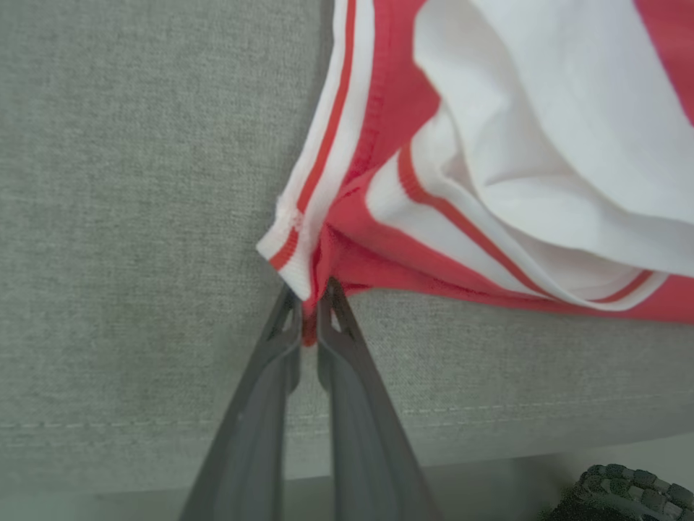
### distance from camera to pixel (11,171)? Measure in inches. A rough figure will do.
3 in

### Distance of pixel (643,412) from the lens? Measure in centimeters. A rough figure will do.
17 cm

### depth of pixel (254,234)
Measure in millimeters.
106 mm

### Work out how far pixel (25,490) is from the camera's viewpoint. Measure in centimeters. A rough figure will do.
9 cm

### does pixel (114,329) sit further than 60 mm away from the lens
yes

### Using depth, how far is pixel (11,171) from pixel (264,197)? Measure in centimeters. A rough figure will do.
7 cm

